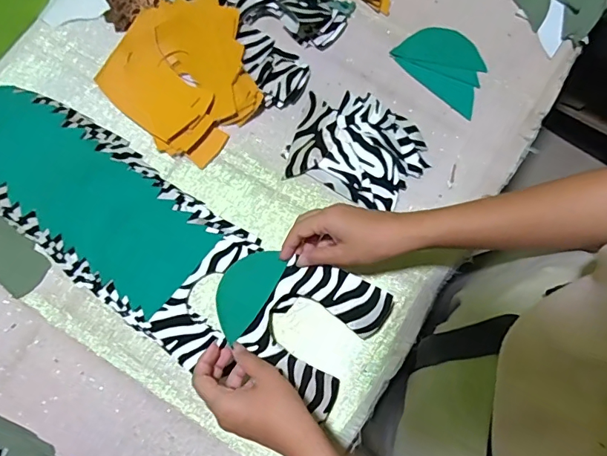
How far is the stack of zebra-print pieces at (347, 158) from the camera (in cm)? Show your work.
Edges: (301, 121), (430, 167)
Real size ≈ 16.1 cm
Size in the image = √((430 − 301)² + (167 − 121)²) = 137 px
Focal length ≈ 450 px
Distance = focal length × real size ÷ size in the image = 450 × 16.1 ÷ 137 = 52.9 cm
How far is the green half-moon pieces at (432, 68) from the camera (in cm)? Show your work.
Edges: (389, 52), (472, 116)
Real size ≈ 13.1 cm
Size in the image = √((472 − 389)² + (116 − 52)²) = 105 px
Distance = focal length × real size ÷ size in the image = 450 × 13.1 ÷ 105 = 56.1 cm
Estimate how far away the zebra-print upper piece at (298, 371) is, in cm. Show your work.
Edges: (391, 294), (315, 418)
Real size ≈ 15.0 cm
Size in the image = √((391 − 315)² + (418 − 294)²) = 145 px
Distance = focal length × real size ÷ size in the image = 450 × 15.0 ÷ 145 = 46.6 cm
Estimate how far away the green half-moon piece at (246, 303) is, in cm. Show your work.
Edges: (279, 252), (222, 332)
Real size ≈ 10.1 cm
Size in the image = √((279 − 222)² + (332 − 252)²) = 98 px
Distance = focal length × real size ÷ size in the image = 450 × 10.1 ÷ 98 = 46.4 cm
